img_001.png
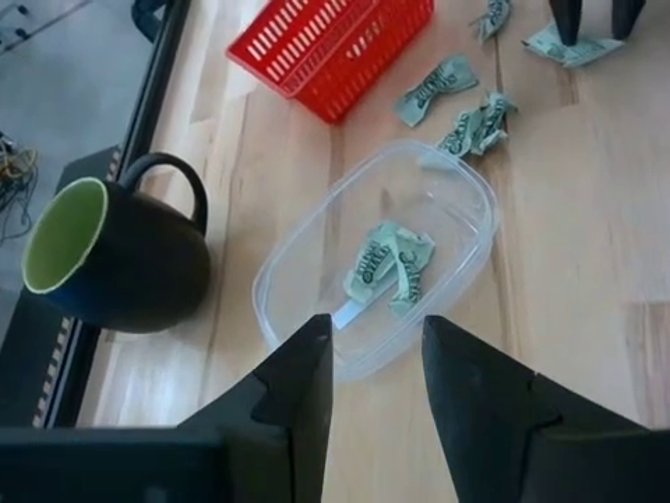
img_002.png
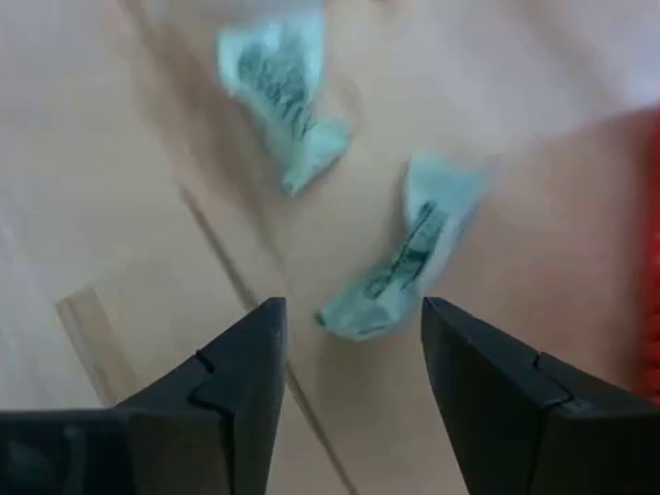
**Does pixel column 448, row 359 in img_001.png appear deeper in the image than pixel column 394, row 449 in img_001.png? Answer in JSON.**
{"estimate": false}

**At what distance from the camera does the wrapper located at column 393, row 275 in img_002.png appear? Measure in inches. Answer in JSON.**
{"estimate_in": 4.5}

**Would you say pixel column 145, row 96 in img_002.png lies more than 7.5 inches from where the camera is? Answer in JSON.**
{"estimate": false}

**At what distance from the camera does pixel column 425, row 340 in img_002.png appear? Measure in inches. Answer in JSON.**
{"estimate_in": 4.5}

